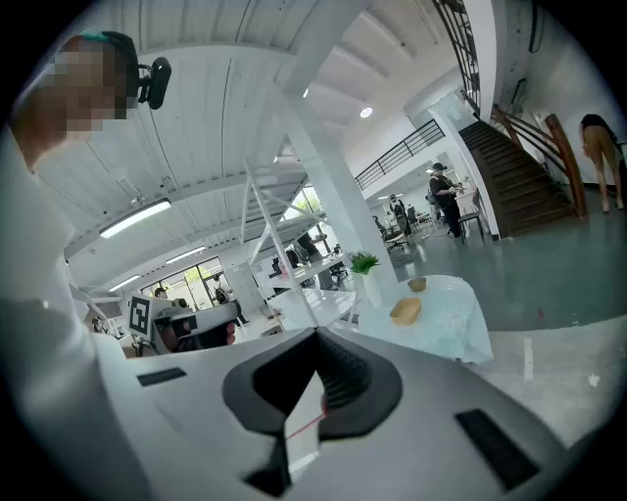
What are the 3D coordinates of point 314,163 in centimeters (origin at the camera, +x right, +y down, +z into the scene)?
(-0.4, -65.3, 98.1)

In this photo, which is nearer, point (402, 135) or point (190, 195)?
point (190, 195)

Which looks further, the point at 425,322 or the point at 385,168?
the point at 385,168

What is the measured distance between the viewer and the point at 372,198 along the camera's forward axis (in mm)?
5989

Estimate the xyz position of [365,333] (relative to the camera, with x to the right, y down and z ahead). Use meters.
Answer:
(0.234, 0.370, 0.620)

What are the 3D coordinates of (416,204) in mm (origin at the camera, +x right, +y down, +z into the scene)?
(4012, -1968, 5046)

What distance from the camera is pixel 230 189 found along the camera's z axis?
212.1cm

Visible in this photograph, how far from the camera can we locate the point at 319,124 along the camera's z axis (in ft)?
3.30

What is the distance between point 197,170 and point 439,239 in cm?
453.8

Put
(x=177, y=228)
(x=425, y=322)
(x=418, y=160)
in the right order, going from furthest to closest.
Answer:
(x=418, y=160) → (x=177, y=228) → (x=425, y=322)

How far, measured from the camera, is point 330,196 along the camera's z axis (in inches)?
39.00

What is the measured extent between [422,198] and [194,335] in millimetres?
6702

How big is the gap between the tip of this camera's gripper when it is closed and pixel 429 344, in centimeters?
55.1

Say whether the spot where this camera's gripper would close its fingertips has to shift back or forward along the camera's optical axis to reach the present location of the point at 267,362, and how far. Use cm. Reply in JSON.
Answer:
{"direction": "back", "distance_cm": 5.0}

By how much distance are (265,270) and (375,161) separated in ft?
18.93

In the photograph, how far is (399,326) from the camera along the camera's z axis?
0.56 meters

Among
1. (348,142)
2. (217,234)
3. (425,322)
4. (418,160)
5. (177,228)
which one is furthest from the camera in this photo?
(348,142)

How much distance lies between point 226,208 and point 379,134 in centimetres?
596.5

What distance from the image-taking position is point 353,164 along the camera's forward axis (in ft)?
19.65

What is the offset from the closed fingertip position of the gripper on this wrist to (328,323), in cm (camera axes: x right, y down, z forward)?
(11.0, 49.5, 99.0)

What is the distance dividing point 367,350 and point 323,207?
1.11m

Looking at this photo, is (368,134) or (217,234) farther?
(368,134)

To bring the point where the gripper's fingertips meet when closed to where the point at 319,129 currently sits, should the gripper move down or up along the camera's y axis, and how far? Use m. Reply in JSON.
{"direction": "up", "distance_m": 1.055}

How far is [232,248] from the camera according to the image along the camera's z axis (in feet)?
14.76

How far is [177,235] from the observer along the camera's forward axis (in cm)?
276.8

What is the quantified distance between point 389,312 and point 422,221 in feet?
18.54

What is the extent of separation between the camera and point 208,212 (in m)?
2.71
